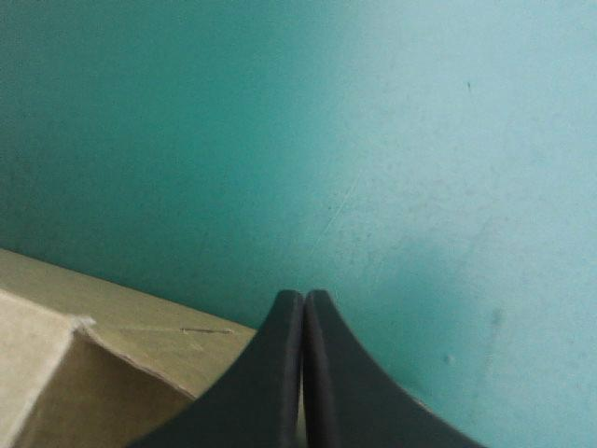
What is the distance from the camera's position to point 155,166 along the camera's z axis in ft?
1.13

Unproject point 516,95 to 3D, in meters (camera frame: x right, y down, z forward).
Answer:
(0.136, -0.066, 0.289)

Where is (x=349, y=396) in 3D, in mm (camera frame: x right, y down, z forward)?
(8, 31, 73)

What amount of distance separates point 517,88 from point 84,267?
0.33 m

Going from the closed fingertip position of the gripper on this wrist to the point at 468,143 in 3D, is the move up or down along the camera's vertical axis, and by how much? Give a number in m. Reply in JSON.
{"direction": "up", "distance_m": 0.069}

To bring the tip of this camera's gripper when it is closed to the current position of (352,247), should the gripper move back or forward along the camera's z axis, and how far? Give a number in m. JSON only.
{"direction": "forward", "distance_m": 0.178}

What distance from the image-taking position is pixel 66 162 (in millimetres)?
366

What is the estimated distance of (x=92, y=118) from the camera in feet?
1.20

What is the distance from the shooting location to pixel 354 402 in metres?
0.07

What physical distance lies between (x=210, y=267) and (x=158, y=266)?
4.1cm

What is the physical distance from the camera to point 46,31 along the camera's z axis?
0.39 m

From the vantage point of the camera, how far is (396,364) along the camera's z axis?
28.4cm

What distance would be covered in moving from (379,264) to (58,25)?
1.076 feet

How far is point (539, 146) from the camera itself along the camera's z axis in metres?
0.28

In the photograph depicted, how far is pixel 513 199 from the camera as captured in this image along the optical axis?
0.28 metres

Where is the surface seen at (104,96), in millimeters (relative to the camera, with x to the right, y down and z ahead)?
(-152, -83, 365)

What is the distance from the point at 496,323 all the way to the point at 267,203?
162mm

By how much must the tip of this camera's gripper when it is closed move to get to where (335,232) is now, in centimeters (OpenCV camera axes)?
(2.4, -1.2, 18.2)

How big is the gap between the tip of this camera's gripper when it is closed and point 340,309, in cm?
18.0

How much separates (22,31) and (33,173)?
127 millimetres

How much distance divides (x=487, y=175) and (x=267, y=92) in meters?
0.16

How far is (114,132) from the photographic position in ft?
1.18
